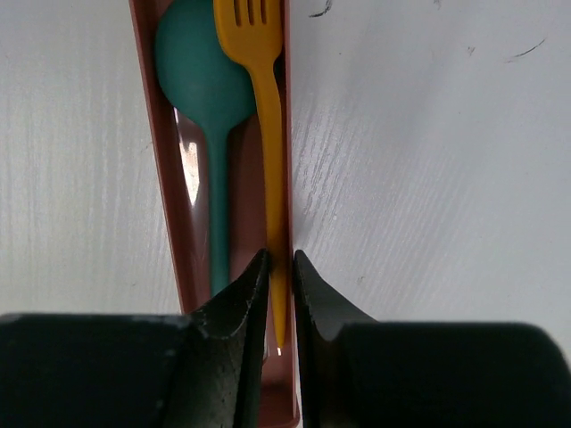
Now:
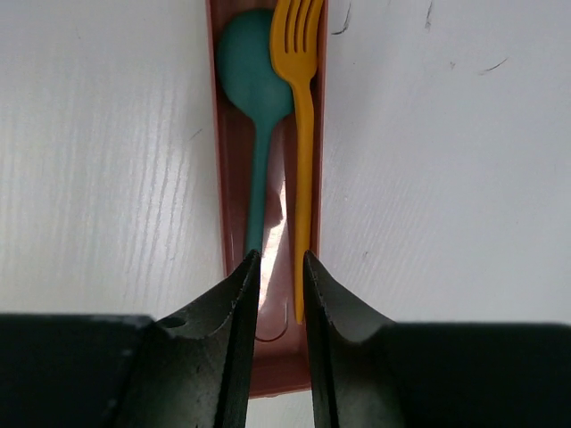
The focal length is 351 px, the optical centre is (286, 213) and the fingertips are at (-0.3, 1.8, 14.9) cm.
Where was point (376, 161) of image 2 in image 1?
[372, 172]
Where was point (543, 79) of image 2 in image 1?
out of view
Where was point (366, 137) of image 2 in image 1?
[358, 144]
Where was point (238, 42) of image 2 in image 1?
[178, 28]
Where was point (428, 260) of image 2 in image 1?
[438, 285]
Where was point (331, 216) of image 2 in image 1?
[317, 237]
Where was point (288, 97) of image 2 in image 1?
[246, 90]
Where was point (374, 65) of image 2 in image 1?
[366, 54]
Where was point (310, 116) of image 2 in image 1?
[275, 109]
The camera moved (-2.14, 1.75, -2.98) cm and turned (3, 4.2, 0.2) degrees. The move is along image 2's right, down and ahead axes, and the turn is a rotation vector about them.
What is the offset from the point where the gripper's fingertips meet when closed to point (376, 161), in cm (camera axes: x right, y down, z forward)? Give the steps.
Match in image 1: (372, 172)
Lens distortion: small
With the camera's turn undone = (372, 172) rotated by (-3, -4.2, -0.2) degrees = (345, 191)
Parallax in x = 345 - 376 = -31 px
Pixels from centre = 345 - 286 = 59 px
Depth = (focal length * move right - pixels from centre * move ahead) / parallax = (351 * (-2.14) - 59 * (-2.98)) / (-31) = (-751.14 - (-175.82)) / (-31) = -575.32 / (-31) = 18.6 cm
Right of the camera = (x - centre x) * depth / focal length = (376 - 286) * 18.6 / 351 = 4.8 cm
Down from the camera = (y - centre y) * depth / focal length = (161 - 213) * 18.6 / 351 = -2.8 cm
From the fingertips = (right, down, depth) - fingertips = (4.8, -2.8, 18.6) - (-0.3, 1.8, 14.9) = (5.1, -4.6, 3.7) cm
Would the fingertips close on that exact spot? no
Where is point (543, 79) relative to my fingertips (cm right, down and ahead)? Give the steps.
Match in image 1: out of view, so can't triangulate
Depth: about 18.3 cm
Right of the camera: about 13.6 cm
Down from the camera: about -7.1 cm
From the fingertips = (right, down, depth) - fingertips = (13.6, -7.1, 18.3) - (-0.3, 1.8, 14.9) = (13.9, -8.9, 3.4) cm
Would the fingertips close on that exact spot? no
